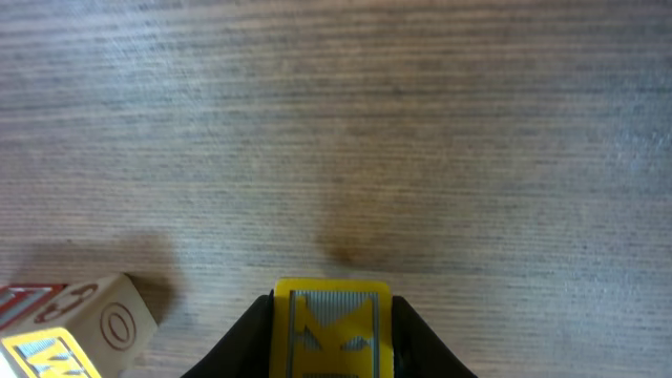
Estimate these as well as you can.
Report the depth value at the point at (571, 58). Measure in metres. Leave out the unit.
0.095
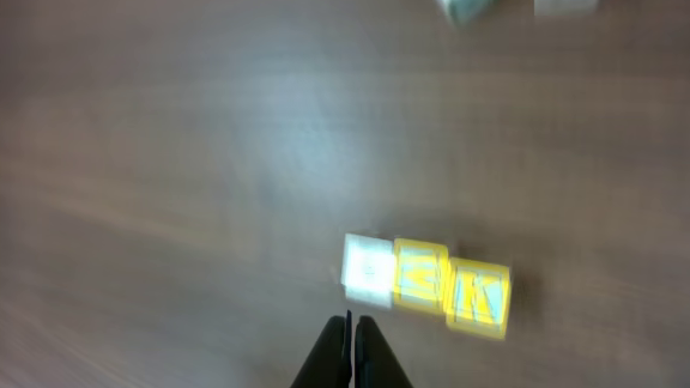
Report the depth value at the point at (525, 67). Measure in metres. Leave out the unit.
0.210
